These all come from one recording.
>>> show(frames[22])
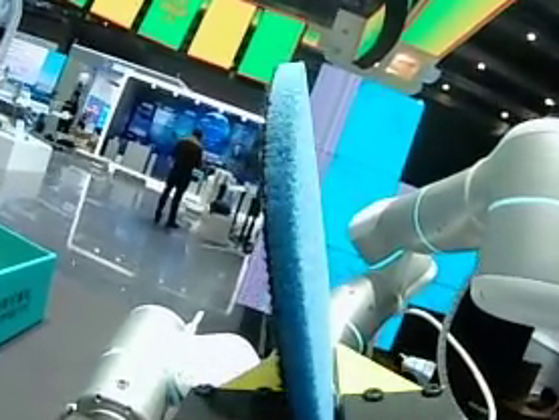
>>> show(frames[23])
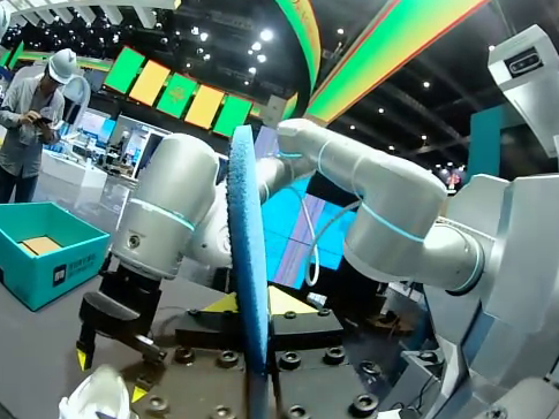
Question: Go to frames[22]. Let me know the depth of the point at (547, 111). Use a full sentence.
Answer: The point at (547, 111) is at a depth of 613 cm.

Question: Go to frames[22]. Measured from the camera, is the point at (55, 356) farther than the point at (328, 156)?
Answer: No

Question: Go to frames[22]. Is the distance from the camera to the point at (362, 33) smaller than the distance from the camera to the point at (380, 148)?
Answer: No

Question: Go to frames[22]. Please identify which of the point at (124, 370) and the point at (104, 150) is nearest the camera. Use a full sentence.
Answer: Of the point at (124, 370) and the point at (104, 150), the shallower in depth is the point at (124, 370).

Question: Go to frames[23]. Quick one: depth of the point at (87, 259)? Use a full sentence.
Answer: The point at (87, 259) has a depth from the camera of 52 cm.

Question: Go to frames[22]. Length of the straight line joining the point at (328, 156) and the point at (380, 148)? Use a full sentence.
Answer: The distance separating the point at (328, 156) and the point at (380, 148) is roughly 30 cm.

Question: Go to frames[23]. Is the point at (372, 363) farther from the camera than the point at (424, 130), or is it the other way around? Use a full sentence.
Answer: For the point at (372, 363) versus the point at (424, 130), the deeper object is the point at (424, 130).

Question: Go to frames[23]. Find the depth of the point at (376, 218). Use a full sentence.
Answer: From where the picture was taken, the point at (376, 218) is about 33 cm away.

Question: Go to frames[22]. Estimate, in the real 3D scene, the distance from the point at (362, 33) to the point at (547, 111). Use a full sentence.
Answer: The direct distance between the point at (362, 33) and the point at (547, 111) works out to 348 cm.

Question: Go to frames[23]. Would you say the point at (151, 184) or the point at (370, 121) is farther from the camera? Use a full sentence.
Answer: Between the point at (151, 184) and the point at (370, 121), the object deeper in the scene is the point at (370, 121).

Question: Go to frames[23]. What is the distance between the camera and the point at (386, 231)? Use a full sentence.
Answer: The range from the camera to the point at (386, 231) is 32 cm.

